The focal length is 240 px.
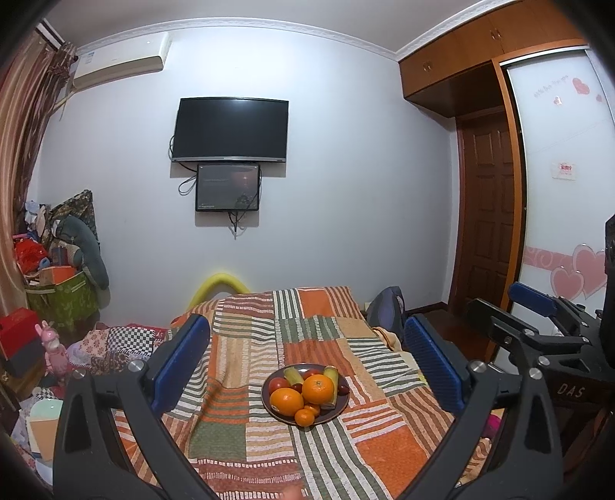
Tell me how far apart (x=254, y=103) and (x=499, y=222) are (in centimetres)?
214.7

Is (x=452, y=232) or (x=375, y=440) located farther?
(x=452, y=232)

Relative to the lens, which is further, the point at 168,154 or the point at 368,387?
the point at 168,154

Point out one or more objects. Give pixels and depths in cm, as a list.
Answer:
- dark round plate [269,403]: 41.6 cm
- bed [238,431]: 34.0 cm

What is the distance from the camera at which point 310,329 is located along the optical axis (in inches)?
29.11

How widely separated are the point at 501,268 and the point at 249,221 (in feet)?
6.811

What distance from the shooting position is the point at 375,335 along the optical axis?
0.753 metres

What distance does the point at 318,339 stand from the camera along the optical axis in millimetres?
696

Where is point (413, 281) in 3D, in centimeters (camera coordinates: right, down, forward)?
(96.8, 31.2, 203.3)

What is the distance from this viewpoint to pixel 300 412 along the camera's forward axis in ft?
1.200

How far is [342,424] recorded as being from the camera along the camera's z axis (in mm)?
365

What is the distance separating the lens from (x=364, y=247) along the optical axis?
5.893 ft

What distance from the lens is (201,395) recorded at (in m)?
0.418

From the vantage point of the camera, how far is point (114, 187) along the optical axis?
1143mm

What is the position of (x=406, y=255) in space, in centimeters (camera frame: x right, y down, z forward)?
(85.2, 6.6, 195.0)

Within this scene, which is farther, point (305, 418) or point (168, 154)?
point (168, 154)

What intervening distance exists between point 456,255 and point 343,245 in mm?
1273

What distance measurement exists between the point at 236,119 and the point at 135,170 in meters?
0.750
